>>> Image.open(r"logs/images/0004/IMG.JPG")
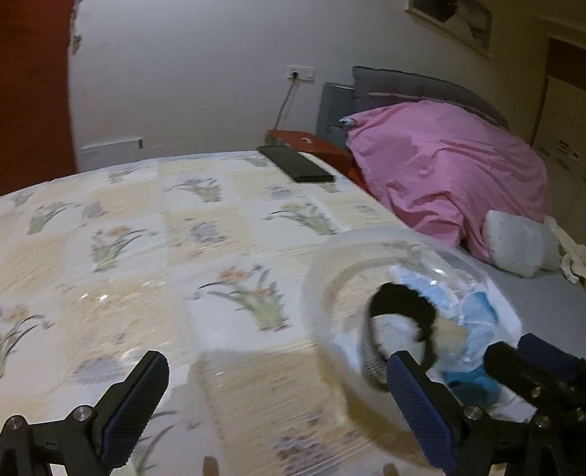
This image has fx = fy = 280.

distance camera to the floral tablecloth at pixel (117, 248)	247 mm
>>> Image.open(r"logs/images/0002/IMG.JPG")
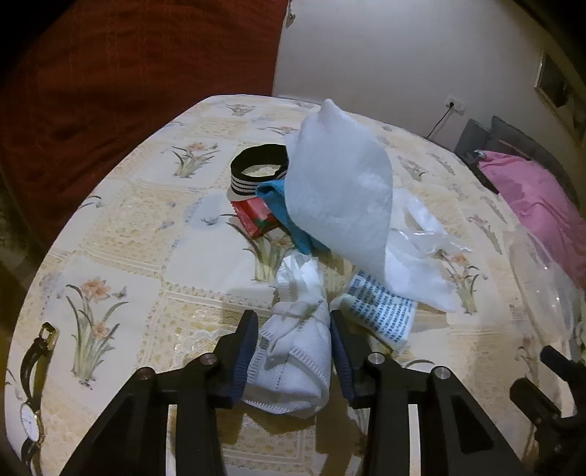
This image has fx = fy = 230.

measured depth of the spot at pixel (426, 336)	139 mm
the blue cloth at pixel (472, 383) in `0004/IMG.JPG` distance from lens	143 mm
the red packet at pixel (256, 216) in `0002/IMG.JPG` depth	165 mm
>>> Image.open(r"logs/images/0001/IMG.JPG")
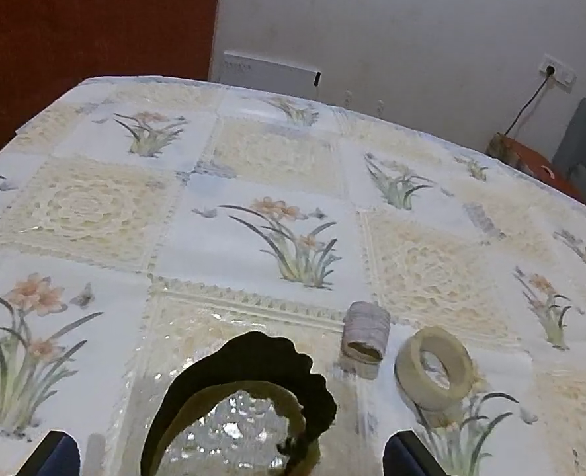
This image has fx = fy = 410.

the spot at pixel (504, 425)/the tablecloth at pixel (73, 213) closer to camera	The spot at pixel (504, 425)
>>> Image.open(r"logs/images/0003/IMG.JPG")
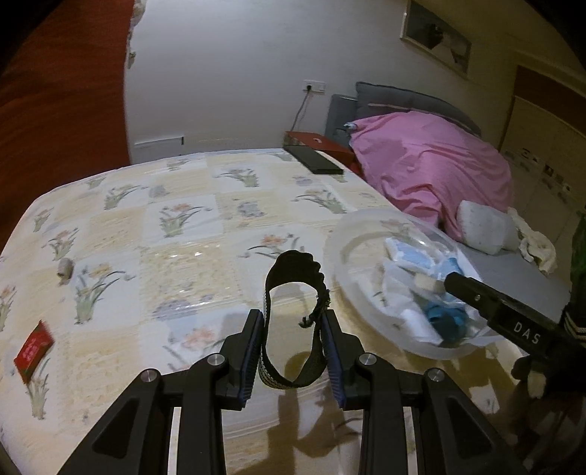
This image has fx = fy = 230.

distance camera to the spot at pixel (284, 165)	462 mm
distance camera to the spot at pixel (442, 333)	177 mm
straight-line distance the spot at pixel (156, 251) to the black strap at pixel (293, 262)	181 mm
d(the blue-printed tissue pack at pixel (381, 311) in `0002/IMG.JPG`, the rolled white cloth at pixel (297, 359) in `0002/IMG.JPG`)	59 mm
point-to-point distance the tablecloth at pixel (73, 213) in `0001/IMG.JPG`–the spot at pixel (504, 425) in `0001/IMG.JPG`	255 mm
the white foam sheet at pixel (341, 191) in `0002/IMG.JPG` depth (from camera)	111 mm
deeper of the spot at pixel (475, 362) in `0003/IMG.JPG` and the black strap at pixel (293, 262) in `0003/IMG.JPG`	The spot at pixel (475, 362) in `0003/IMG.JPG`
